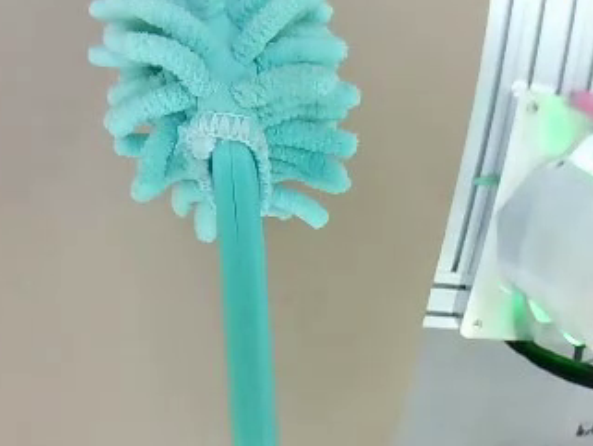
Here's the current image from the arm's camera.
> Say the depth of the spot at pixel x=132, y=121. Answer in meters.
It's 0.152 meters away.
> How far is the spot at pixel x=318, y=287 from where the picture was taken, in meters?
It's about 0.441 meters away.
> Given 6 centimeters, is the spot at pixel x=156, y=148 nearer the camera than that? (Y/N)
N.
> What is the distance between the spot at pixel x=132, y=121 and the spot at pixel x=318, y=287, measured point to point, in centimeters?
I'd say 30.1 centimeters.
